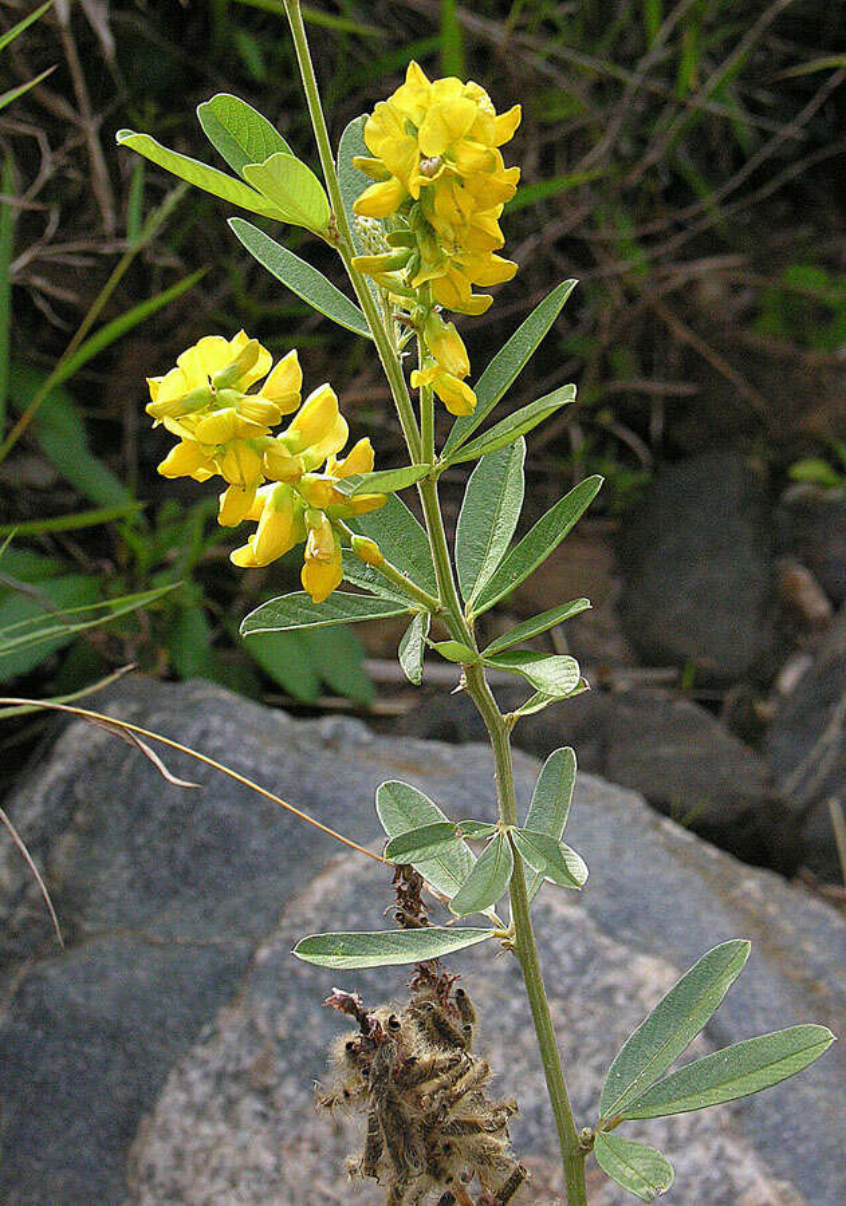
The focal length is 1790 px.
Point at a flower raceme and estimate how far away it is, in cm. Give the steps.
Position in the image: (264, 457)
Edge pixels: (189, 350), (339, 580)
Size in pixels = sqrt((339 - 189)^2 + (580 - 350)^2) = 275 px
True size: about 4.6 cm
Depth = focal length * true size / size in pixels = 1790 * 4.6 / 275 = 29.9 cm
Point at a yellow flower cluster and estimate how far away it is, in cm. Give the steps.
Position in the image: (437, 213)
Edge pixels: (416, 63), (448, 409)
Size in pixels = sqrt((448 - 416)^2 + (409 - 63)^2) = 347 px
True size: about 5.6 cm
Depth = focal length * true size / size in pixels = 1790 * 5.6 / 347 = 28.9 cm
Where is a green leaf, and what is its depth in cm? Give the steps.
Position in the image: (732, 1074)
Edge pixels: (622, 1116), (831, 1033)
Size in pixels = sqrt((831 - 622)^2 + (1116 - 1033)^2) = 225 px
True size: about 4.4 cm
Depth = focal length * true size / size in pixels = 1790 * 4.4 / 225 = 35.0 cm
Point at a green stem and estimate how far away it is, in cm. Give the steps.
Position in the image: (452, 619)
Edge pixels: (292, 0), (583, 1201)
Size in pixels = sqrt((583 - 292)^2 + (1201 - 0)^2) = 1236 px
True size: about 23.2 cm
Depth = focal length * true size / size in pixels = 1790 * 23.2 / 1236 = 33.6 cm
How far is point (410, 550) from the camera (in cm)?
35.8
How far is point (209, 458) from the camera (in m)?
0.300
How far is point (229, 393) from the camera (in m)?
0.297
